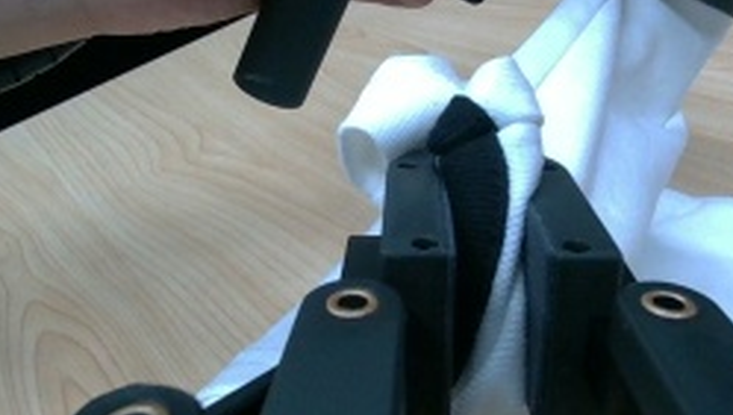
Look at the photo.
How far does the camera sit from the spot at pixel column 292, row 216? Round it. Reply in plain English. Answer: 0.32 m from the camera.
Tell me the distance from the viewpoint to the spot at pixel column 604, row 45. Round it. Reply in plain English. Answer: It's roughly 0.16 m from the lens.
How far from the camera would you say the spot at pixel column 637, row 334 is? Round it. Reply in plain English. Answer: I'd say 0.06 m.
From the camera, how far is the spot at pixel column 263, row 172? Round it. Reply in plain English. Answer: Somewhere near 0.36 m.
